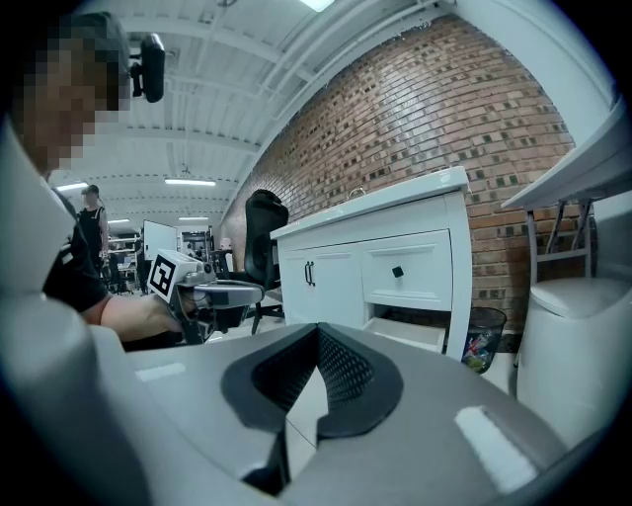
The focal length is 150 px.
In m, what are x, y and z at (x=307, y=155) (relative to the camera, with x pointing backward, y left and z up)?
(-1.398, 0.098, 1.000)

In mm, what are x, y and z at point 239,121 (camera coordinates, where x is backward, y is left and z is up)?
(-1829, 1285, 2161)

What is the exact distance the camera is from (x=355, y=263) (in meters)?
0.540

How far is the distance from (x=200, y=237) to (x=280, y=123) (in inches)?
186.38

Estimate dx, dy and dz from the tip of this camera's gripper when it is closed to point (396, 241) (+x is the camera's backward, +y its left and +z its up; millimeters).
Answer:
(-309, -246, 82)

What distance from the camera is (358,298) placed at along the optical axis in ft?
1.779

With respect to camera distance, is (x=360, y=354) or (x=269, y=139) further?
(x=269, y=139)

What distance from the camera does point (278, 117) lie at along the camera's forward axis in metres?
1.696

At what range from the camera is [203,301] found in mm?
189

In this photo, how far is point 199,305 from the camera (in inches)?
7.51

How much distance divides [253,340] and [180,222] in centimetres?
639.9

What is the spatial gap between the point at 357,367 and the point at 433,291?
417 millimetres

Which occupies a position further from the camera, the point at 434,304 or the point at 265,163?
the point at 265,163

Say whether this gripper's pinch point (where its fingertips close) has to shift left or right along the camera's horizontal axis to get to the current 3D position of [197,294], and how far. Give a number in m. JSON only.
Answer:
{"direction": "left", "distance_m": 0.174}

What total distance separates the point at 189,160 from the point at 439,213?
426.7 centimetres

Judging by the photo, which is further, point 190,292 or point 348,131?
point 348,131

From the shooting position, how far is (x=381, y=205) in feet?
1.350

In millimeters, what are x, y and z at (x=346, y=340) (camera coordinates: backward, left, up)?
(-76, -17, -51)

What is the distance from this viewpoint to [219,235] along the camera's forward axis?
4.595 metres

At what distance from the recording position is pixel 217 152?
97.21 inches

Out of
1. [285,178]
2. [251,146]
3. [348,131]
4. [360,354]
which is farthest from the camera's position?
[251,146]

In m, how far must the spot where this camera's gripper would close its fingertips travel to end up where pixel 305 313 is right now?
0.776

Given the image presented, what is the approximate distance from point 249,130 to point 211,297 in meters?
3.129

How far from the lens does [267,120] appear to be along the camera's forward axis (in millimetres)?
1930

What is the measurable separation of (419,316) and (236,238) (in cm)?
405.9

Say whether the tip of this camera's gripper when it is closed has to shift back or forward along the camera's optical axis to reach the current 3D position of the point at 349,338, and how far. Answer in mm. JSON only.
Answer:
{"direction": "back", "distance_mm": 27}

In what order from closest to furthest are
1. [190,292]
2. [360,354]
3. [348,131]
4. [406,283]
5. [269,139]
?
[360,354]
[190,292]
[406,283]
[348,131]
[269,139]
